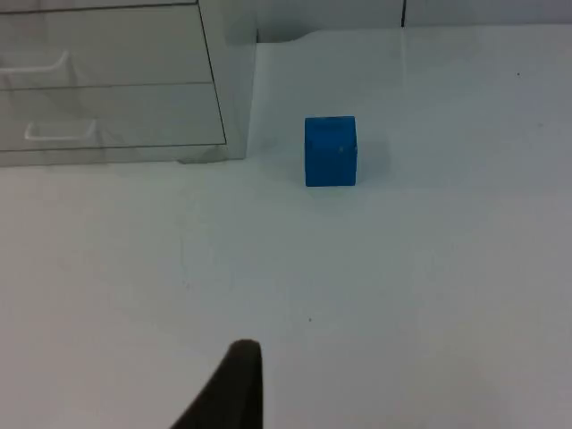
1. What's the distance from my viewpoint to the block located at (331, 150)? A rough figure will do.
~20 inches
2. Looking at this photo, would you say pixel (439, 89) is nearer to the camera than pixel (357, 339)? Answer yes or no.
No
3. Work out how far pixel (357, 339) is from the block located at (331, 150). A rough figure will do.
~7 inches
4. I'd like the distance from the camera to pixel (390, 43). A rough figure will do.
~28 inches
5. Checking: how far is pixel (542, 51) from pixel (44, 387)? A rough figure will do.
~26 inches
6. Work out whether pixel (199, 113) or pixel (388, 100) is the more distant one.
Pixel (388, 100)
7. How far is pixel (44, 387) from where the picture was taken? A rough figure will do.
~17 inches
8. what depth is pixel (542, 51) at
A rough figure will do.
~26 inches
